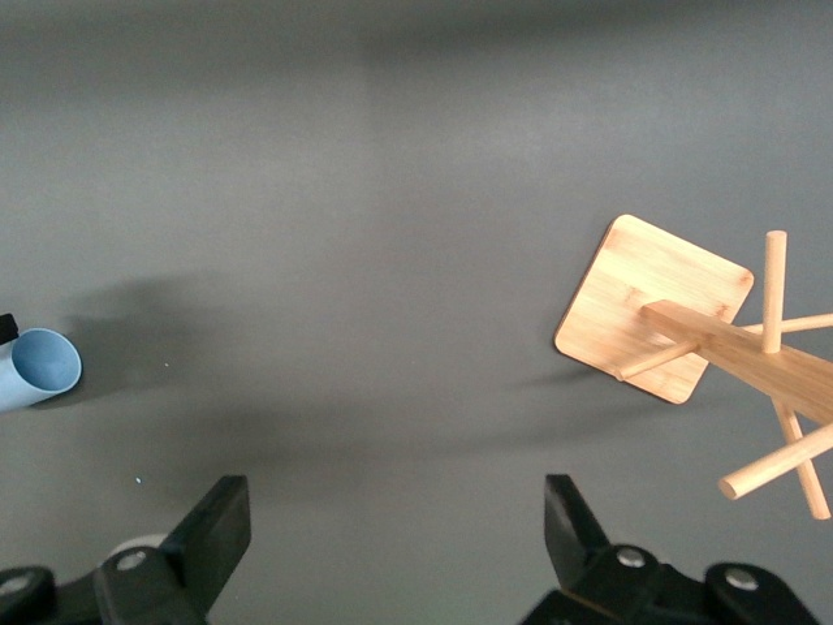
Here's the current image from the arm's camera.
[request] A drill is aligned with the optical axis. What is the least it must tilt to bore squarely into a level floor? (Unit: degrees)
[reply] About 10 degrees
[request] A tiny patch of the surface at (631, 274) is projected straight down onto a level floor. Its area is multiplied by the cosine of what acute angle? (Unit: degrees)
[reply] About 2 degrees
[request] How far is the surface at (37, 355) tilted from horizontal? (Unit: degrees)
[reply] About 50 degrees
